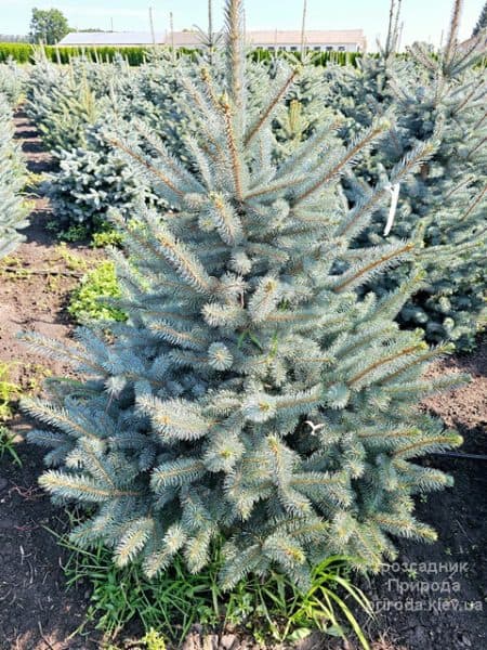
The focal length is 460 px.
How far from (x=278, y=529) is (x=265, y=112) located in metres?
1.94

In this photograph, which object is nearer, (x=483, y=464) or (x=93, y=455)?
(x=93, y=455)

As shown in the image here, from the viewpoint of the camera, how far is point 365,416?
93.6 inches

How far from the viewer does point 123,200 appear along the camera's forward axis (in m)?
6.65

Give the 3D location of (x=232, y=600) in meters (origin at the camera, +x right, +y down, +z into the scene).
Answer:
(-0.06, 1.46, 2.42)

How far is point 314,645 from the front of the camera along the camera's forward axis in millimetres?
2424

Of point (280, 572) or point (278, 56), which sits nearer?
point (280, 572)

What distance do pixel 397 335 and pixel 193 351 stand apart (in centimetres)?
123

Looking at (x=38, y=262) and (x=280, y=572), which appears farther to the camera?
(x=38, y=262)

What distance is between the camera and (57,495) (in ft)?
8.07

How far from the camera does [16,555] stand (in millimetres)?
2701

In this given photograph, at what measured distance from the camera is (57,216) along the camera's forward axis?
661 centimetres

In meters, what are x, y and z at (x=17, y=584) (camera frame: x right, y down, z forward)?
(-1.27, 1.46, 2.58)

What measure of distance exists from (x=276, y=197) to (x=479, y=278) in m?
3.43

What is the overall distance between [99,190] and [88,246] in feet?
2.89

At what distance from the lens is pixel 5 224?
15.7ft

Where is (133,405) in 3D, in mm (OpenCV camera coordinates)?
(-641, 471, 2664)

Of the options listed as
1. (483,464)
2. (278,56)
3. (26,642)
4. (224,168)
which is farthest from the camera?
(278,56)

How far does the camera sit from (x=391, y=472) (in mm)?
2297

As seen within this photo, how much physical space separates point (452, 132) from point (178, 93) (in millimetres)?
6481

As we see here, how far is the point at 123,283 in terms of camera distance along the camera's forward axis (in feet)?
9.17

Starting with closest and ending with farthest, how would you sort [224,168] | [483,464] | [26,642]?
[224,168]
[26,642]
[483,464]

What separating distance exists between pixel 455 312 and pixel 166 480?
358 centimetres
